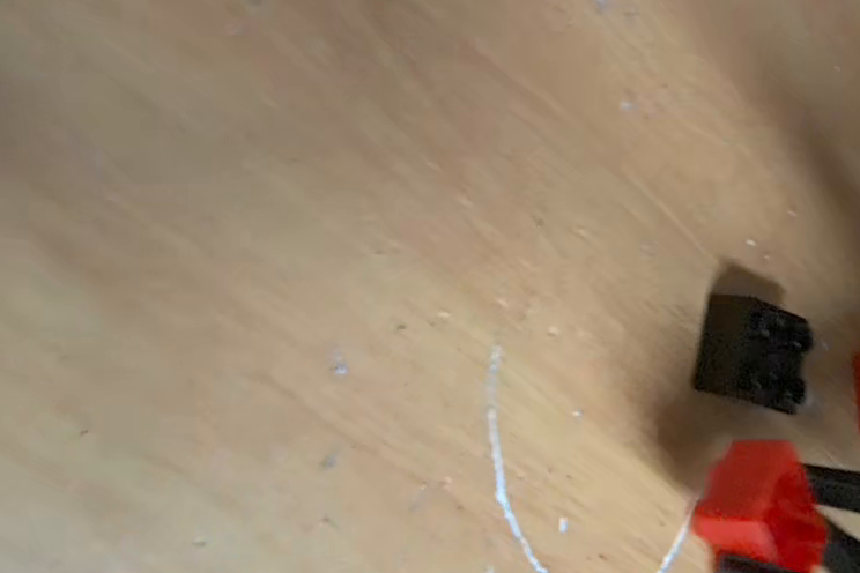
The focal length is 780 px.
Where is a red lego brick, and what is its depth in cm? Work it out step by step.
Position in the image: (762, 518)
Edge pixels: (706, 487), (818, 513)
Size in the image = sqrt((818 - 706)**2 + (513 - 487)**2) = 115 px
True size ~ 3.1 cm
Distance from the camera = focal length * true size / size in the image = 780 * 3.1 / 115 = 21.0 cm
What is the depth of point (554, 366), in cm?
24.2
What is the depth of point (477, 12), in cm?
23.6
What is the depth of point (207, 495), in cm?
18.7
